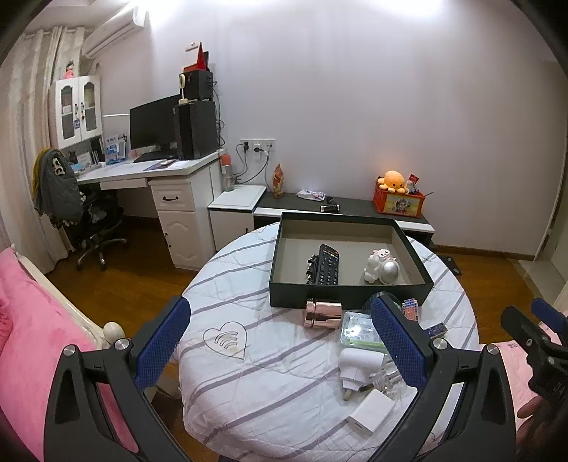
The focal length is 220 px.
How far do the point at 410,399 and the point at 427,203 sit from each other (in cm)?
168.3

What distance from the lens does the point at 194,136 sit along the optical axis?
3.836ft

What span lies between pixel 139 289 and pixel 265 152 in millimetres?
1312

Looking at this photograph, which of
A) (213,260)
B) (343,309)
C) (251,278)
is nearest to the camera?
(343,309)

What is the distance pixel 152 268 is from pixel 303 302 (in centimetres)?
151.4

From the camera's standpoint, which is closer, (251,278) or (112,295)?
(251,278)

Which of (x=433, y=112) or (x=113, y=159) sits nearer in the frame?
(x=433, y=112)

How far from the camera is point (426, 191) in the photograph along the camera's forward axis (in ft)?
4.58

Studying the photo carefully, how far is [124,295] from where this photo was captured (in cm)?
119.1

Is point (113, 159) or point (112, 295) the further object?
point (113, 159)

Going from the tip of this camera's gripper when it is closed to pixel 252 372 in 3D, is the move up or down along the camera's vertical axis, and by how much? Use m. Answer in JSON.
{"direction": "down", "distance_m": 0.145}

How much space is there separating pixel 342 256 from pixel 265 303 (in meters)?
0.20

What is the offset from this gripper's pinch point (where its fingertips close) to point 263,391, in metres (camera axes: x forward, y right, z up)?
(0.090, -0.018, -0.159)

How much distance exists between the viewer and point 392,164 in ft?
4.47

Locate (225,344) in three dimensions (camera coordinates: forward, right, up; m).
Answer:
(0.277, -0.077, -0.158)

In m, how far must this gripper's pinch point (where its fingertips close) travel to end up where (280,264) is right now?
0.30

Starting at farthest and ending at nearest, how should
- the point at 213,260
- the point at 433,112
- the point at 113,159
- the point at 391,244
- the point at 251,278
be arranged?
the point at 113,159 → the point at 433,112 → the point at 391,244 → the point at 213,260 → the point at 251,278

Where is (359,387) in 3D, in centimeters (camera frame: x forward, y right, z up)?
(20.2, 9.7, -18.3)

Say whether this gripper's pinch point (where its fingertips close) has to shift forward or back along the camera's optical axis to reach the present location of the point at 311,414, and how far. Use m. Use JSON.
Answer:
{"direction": "forward", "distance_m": 0.061}

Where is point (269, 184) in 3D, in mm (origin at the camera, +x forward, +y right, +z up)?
(1600, -67, 365)

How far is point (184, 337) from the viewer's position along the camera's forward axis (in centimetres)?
28.3

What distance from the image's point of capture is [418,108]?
1110 mm

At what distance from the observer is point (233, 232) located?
4.643 feet

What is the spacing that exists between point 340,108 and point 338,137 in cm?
20.8

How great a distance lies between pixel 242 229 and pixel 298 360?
1175mm

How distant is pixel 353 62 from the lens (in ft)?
3.45

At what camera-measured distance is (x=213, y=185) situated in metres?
1.39
